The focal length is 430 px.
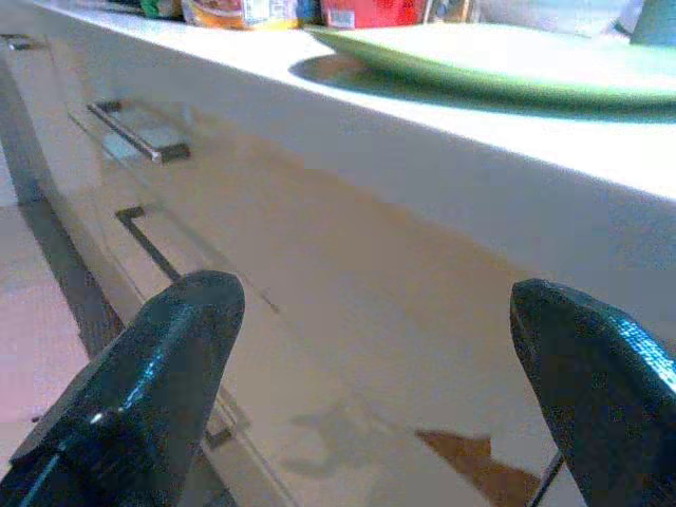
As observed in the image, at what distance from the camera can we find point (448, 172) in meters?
0.14

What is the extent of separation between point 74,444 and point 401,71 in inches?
6.22

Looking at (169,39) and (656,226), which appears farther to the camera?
(169,39)

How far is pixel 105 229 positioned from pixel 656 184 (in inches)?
33.23

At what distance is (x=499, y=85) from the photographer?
0.505ft

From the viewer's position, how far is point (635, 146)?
130mm

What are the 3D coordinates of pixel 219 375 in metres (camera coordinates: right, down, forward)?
(-0.026, 0.026, 0.091)

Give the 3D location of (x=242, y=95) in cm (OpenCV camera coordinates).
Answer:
(-5.2, -8.6, 23.0)

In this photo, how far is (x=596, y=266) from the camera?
0.377 ft

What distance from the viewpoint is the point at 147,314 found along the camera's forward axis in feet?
0.24

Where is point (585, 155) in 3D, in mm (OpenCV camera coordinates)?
(71, -28, 120)

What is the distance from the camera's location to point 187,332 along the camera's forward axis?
0.07 meters

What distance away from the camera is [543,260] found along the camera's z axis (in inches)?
4.97

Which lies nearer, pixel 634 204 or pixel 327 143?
pixel 634 204

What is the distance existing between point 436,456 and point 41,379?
0.98 m

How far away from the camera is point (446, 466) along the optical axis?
0.706 feet

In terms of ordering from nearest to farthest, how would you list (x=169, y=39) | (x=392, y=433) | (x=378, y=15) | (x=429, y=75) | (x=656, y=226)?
(x=656, y=226) < (x=429, y=75) < (x=392, y=433) < (x=169, y=39) < (x=378, y=15)

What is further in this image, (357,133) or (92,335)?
(92,335)

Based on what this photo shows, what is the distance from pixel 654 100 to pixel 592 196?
0.271 ft

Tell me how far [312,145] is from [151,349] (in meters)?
0.15

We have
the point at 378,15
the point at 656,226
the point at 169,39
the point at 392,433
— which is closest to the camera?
the point at 656,226

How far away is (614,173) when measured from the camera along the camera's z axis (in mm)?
108

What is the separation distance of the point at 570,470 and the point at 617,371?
0.088 feet
